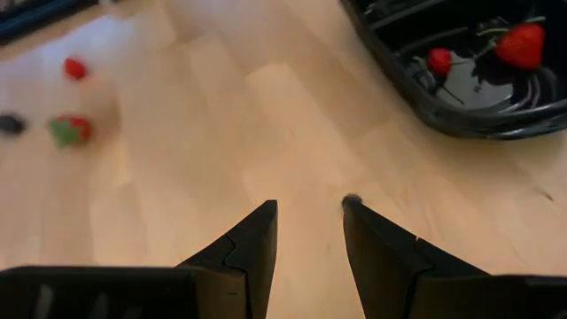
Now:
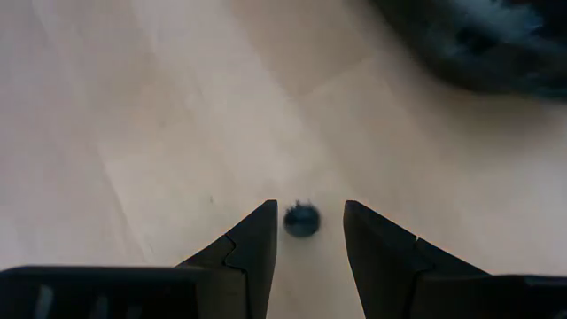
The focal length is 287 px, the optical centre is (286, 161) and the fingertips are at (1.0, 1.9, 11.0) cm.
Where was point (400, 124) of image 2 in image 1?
[413, 156]
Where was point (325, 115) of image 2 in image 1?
[367, 150]
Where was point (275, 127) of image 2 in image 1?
[337, 156]
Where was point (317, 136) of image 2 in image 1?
[362, 162]
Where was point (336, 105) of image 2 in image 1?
[373, 144]
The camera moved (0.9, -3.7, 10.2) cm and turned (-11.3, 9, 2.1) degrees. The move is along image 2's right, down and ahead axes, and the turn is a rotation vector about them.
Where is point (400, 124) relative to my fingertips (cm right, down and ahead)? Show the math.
Match in image 1: (413, 156)
Lens distortion: small
With the camera's turn undone = (413, 156) rotated by (11.3, -9, -2.1) degrees = (363, 96)
Disparity in x = 363 - 400 = -37 px
Pixels from centre = 363 - 286 = 77 px
Depth = (focal length · move right - pixels from centre · move ahead) / disparity = (287 · 0.9 - 77 · 10.2) / (-37) = (258.3 - 785.4) / (-37) = -527.1 / (-37) = 14.2 cm
Right of the camera = (x - centre x) · depth / focal length = (400 - 286) · 14.2 / 287 = 5.6 cm
Down from the camera = (y - centre y) · depth / focal length = (124 - 161) · 14.2 / 287 = -1.8 cm
From the fingertips = (right, down, depth) - fingertips = (5.6, -1.8, 14.2) - (1.0, 1.9, 11.0) = (4.6, -3.7, 3.2) cm
Between the fingers? no
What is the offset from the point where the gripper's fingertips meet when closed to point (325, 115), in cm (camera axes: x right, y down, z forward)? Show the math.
Match in image 1: (367, 150)
Lens distortion: small
With the camera's turn undone = (367, 150) rotated by (11.3, -9, -2.1) degrees = (320, 91)
Disparity in y = 91 - 115 = -24 px
Pixels from centre = 91 - 161 = -70 px
Depth = (focal length · move down - pixels from centre · move ahead) / disparity = (287 · (-3.7) - (-70) · 10.2) / (-24) = (-1061.9 - (-714)) / (-24) = -347.9 / (-24) = 14.5 cm
Right of the camera = (x - centre x) · depth / focal length = (325 - 286) · 14.5 / 287 = 2.0 cm
Down from the camera = (y - centre y) · depth / focal length = (115 - 161) · 14.5 / 287 = -2.3 cm
From the fingertips = (right, down, depth) - fingertips = (2.0, -2.3, 14.5) - (1.0, 1.9, 11.0) = (1.0, -4.2, 3.5) cm
Between the fingers? no
